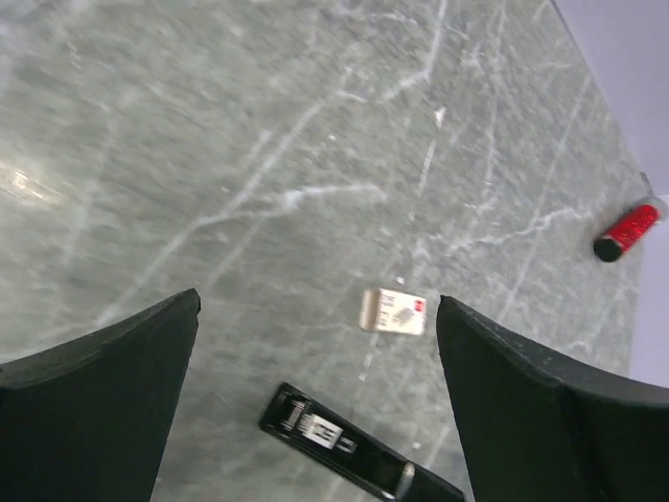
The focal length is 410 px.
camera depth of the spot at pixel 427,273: 14in
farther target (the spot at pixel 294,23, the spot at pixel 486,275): the spot at pixel 486,275
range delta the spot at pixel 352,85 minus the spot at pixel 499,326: 8in
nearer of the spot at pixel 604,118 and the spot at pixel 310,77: the spot at pixel 310,77
